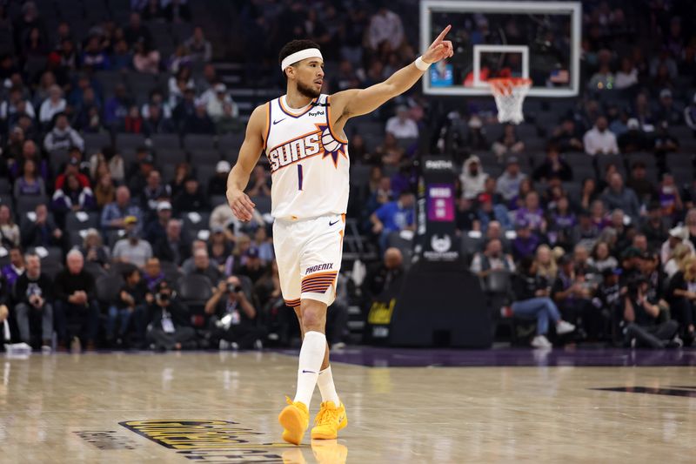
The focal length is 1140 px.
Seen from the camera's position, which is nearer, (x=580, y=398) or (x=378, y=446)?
(x=378, y=446)

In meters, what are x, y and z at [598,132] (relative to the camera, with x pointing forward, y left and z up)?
(22.47, -4.96, 1.96)

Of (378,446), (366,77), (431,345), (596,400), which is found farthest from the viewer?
(366,77)

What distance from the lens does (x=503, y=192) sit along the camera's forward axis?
20.6 meters

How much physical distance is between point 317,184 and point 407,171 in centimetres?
1326

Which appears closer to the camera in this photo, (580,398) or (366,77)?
(580,398)

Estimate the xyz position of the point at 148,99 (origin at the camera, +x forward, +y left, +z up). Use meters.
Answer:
(21.77, 3.82, 2.53)

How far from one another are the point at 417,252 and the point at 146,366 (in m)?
5.20

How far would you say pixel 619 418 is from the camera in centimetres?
763

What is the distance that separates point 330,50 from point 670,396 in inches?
656

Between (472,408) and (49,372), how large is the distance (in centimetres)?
532

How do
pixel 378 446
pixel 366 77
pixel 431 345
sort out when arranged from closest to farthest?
pixel 378 446 < pixel 431 345 < pixel 366 77

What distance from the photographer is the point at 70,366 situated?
1262 centimetres

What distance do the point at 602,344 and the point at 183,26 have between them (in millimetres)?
11629

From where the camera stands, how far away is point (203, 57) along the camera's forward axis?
23.6 m

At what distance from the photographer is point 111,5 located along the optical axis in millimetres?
24656

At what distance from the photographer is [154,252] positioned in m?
18.2

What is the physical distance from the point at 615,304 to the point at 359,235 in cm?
458

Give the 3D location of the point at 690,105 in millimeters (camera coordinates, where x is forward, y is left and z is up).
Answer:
(23859, -7177, 2645)

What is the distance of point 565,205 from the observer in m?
19.8

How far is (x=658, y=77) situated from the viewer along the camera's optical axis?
80.5 ft

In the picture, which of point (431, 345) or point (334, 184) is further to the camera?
point (431, 345)

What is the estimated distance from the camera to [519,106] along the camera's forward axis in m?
16.2
